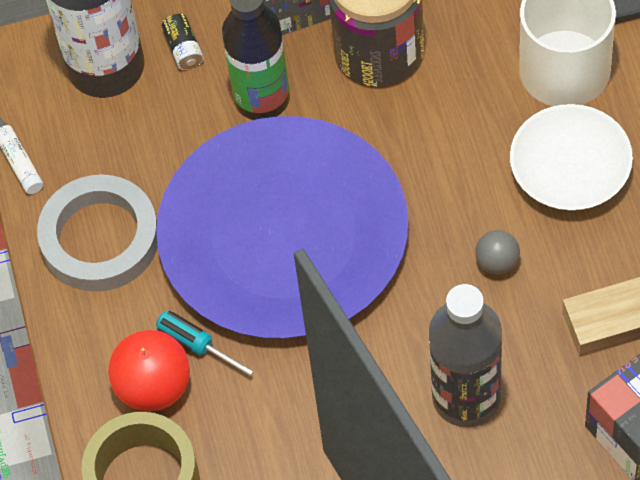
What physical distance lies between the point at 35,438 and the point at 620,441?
1057 millimetres

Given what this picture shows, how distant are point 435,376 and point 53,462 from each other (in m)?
0.95

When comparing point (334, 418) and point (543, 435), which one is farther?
point (543, 435)

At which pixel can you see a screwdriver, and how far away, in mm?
(191, 337), 2157 mm

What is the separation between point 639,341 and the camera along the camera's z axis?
7.062ft

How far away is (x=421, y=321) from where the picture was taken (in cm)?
217.5

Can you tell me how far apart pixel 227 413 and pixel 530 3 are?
1.565 feet

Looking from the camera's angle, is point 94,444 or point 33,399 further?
point 33,399

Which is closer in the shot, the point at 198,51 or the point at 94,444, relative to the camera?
the point at 94,444

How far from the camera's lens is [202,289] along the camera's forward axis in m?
2.19

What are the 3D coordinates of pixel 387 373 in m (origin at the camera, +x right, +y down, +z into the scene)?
(0.061, 0.120, 2.153)

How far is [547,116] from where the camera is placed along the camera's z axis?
2244 millimetres

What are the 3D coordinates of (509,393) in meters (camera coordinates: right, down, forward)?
(0.169, 0.137, 2.136)

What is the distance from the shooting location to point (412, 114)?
228.0cm

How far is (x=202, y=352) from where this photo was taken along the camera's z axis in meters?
2.16

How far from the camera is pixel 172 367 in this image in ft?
6.90

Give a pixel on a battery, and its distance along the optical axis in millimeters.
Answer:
(182, 41), 2304 millimeters

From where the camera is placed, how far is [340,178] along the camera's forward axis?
224.2 cm

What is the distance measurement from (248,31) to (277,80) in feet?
0.28
